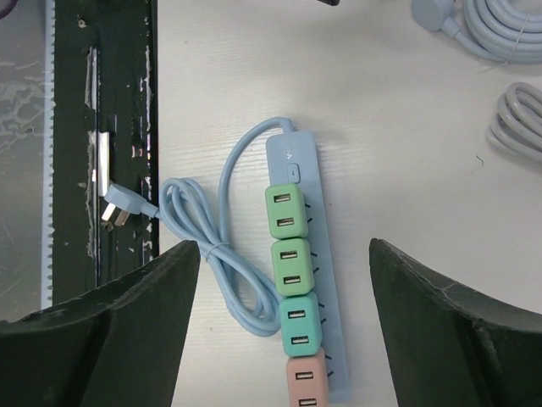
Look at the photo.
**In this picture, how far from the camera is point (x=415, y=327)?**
4 in.

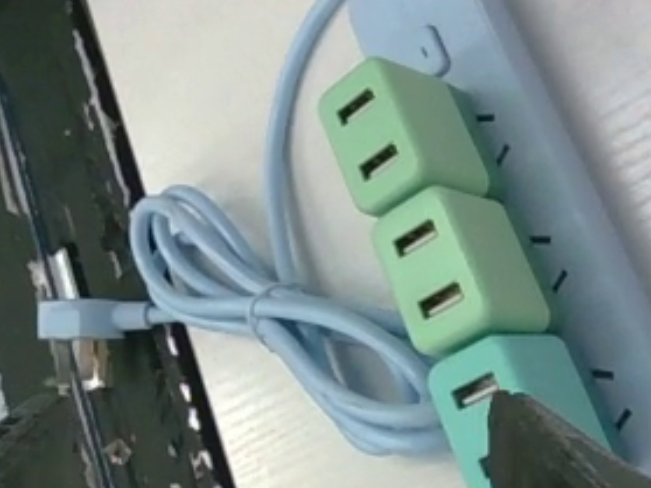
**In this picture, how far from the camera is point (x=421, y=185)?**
10 in.

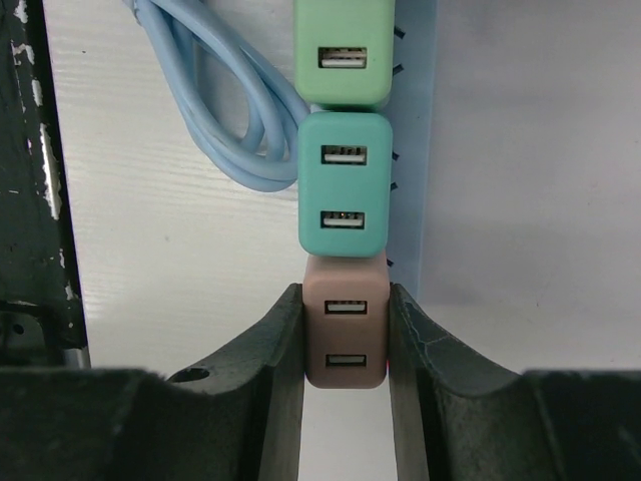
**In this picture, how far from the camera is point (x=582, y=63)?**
7 in.

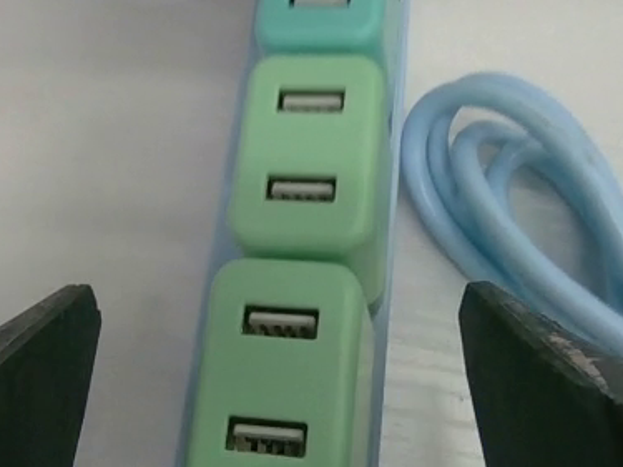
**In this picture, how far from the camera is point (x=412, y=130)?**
8 in.

